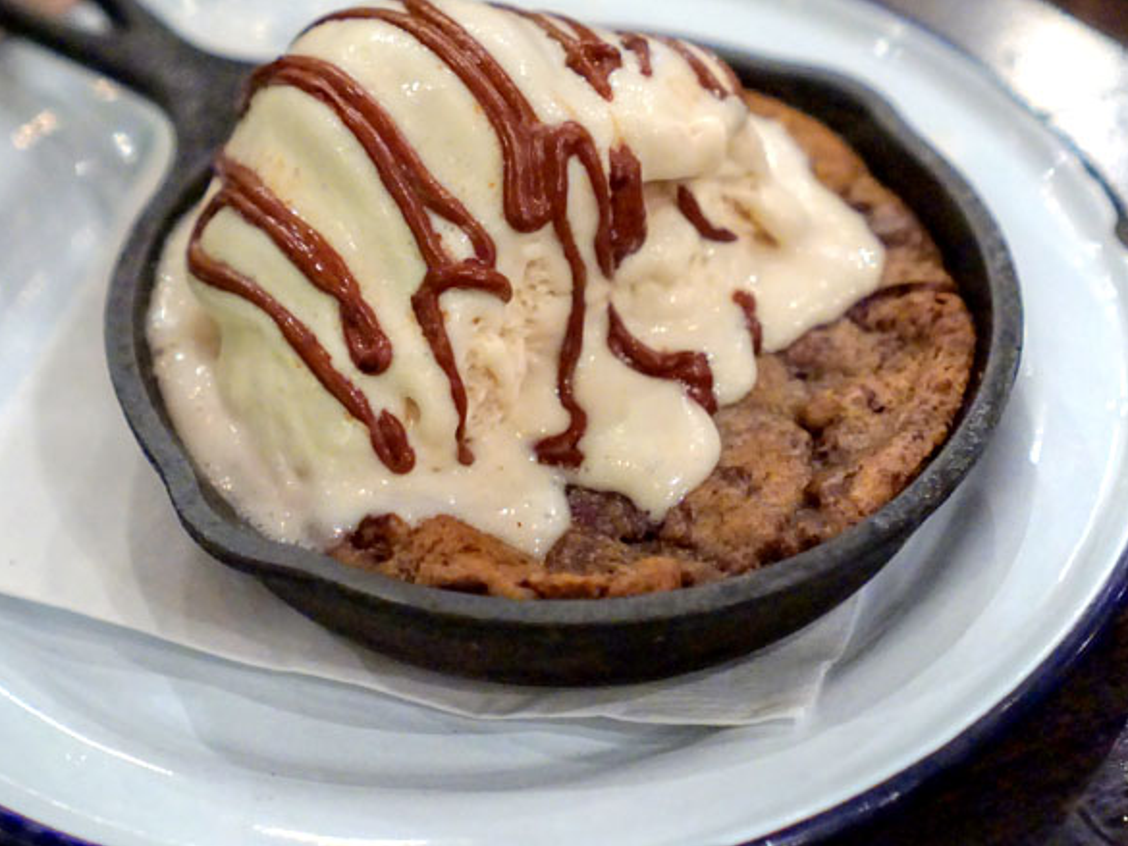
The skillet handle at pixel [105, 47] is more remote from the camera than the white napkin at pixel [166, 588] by 7.1 centimetres.
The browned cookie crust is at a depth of 37.0 centimetres.
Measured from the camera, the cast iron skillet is 32.9 centimetres away.
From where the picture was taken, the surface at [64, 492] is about 39.4 centimetres away.
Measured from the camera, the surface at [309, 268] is 36.3 centimetres away.
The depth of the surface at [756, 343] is 38.3 centimetres.
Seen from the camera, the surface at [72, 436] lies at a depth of 40.6 centimetres.
